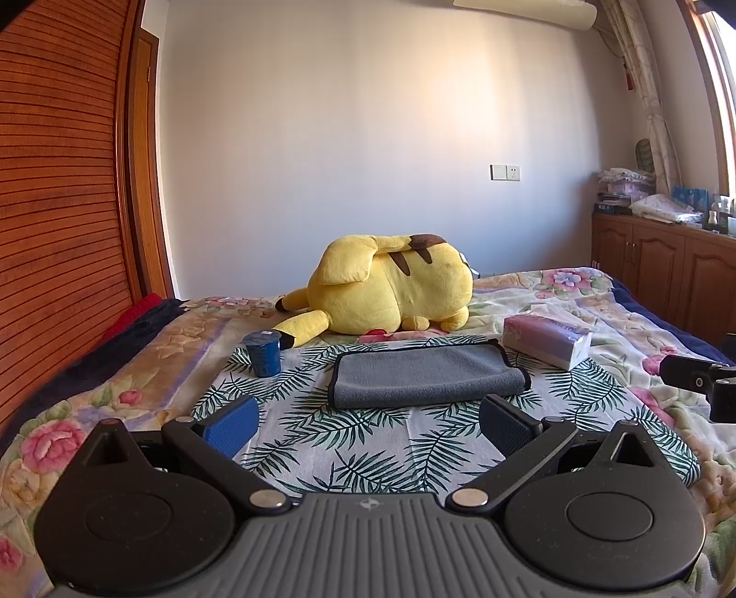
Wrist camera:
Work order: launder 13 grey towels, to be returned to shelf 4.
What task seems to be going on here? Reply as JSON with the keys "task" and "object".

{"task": "folding or unfolding", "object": "grey cloth"}

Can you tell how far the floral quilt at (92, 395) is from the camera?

440 mm.

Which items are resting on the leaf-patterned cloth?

Blue cup, grey cloth, tissue pack

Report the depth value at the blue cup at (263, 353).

557 mm.

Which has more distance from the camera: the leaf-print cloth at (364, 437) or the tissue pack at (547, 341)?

The tissue pack.

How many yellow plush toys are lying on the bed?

One

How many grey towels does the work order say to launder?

The work order says to launder 13 grey towels.

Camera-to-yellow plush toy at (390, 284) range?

772 mm.

